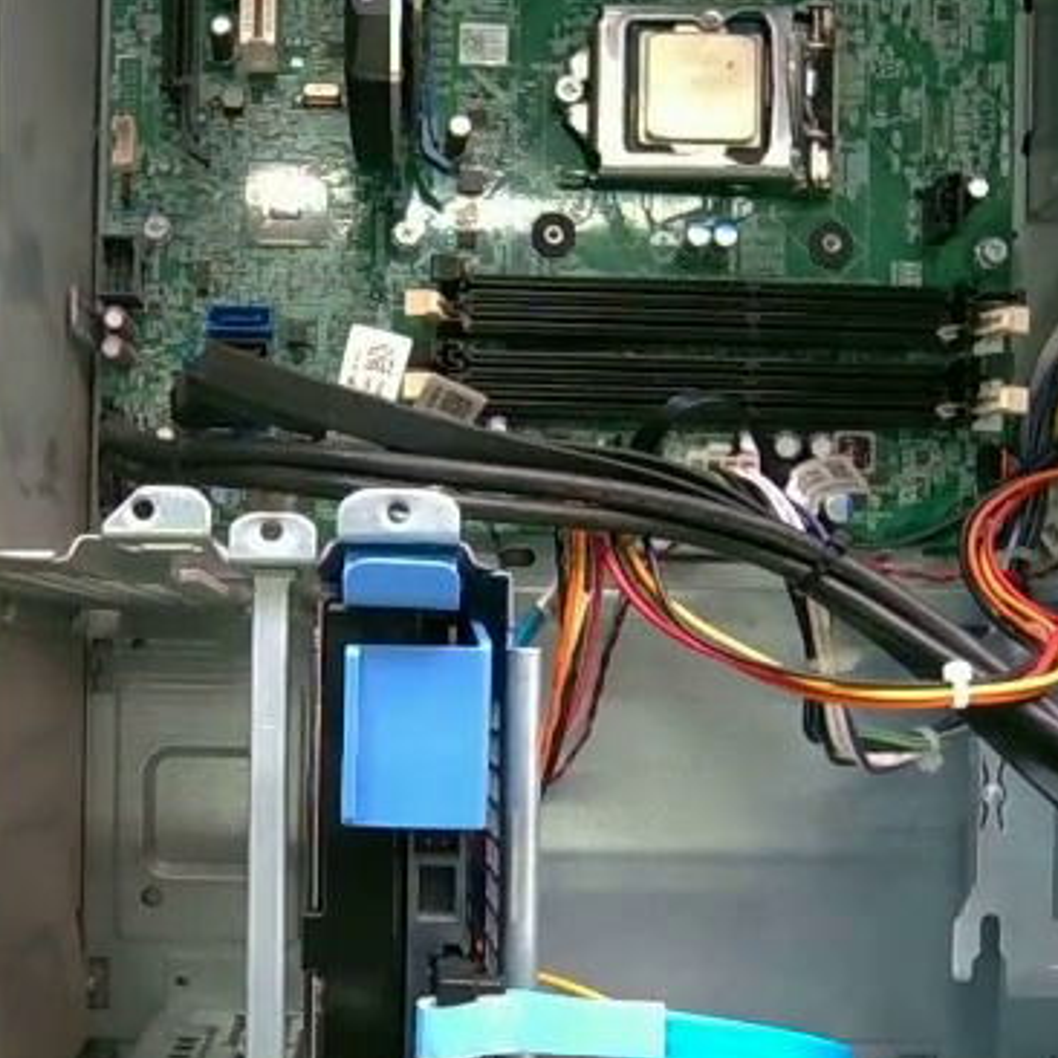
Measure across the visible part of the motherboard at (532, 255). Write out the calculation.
True size: about 24.2 cm
Opposite edges: (102, 255), (1013, 255)
Size in pixels = 1013 - 102 = 911 px
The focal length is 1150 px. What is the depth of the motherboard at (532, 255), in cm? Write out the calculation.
Depth = focal length * true size / size in pixels = 1150 * 24.2 / 911 = 30.5 cm
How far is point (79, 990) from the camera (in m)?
0.293
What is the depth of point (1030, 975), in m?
0.264
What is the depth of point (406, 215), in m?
0.301
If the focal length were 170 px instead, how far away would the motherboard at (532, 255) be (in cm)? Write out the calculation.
Depth = focal length * true size / size in pixels = 170 * 24.2 / 911 = 4.5 cm
